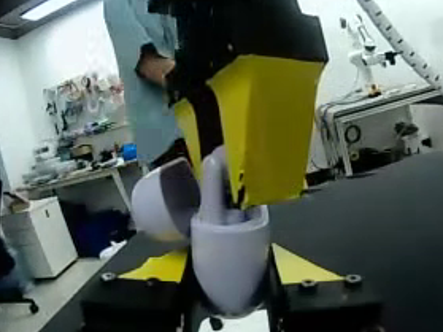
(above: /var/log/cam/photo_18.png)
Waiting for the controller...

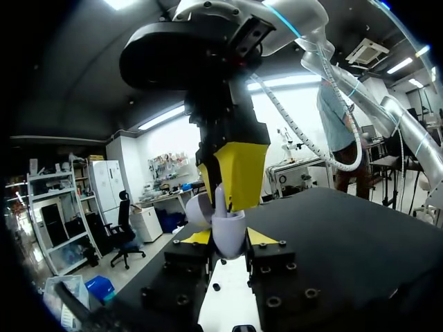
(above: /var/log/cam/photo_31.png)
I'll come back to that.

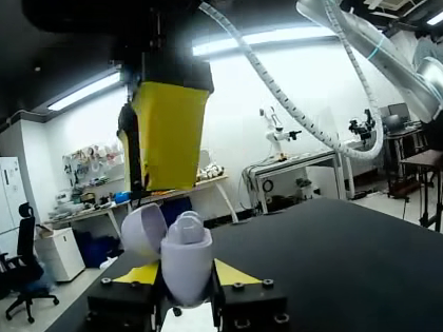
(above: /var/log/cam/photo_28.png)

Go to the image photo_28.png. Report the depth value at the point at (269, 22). Approximately 2636 millimetres
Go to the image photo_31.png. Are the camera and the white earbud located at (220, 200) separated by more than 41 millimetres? Yes
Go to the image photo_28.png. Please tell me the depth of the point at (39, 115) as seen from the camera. Approximately 2900 millimetres
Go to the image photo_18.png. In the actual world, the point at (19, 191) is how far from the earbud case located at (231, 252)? Approximately 3416 millimetres
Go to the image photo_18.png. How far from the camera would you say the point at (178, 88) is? Approximately 112 millimetres
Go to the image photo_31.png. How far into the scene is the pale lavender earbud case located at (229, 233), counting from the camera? Approximately 85 millimetres
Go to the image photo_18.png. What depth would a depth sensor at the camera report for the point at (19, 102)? Approximately 3349 millimetres
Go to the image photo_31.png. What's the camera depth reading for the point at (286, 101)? Approximately 2861 millimetres
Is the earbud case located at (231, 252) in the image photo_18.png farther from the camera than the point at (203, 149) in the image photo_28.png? No
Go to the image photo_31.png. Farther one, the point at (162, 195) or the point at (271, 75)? The point at (162, 195)
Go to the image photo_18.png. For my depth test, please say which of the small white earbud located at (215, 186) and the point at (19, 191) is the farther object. The point at (19, 191)
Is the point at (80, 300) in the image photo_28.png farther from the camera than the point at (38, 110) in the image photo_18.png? No
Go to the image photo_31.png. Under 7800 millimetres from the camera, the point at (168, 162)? Yes
